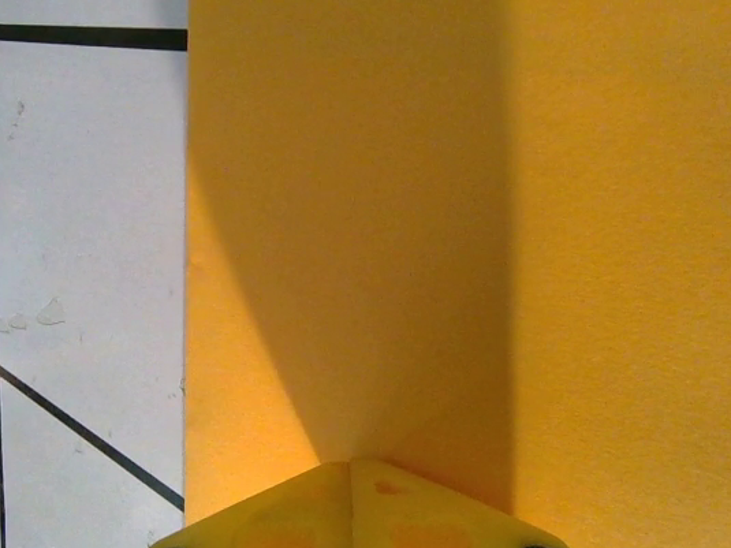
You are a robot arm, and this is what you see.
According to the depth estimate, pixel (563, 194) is 6.9 cm from the camera.
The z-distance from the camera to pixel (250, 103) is 9.3 cm.
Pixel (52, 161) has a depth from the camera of 13.2 cm.
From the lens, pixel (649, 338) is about 6.6 cm away.
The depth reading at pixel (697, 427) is 6.4 cm.
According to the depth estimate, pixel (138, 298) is 12.0 cm from the camera.
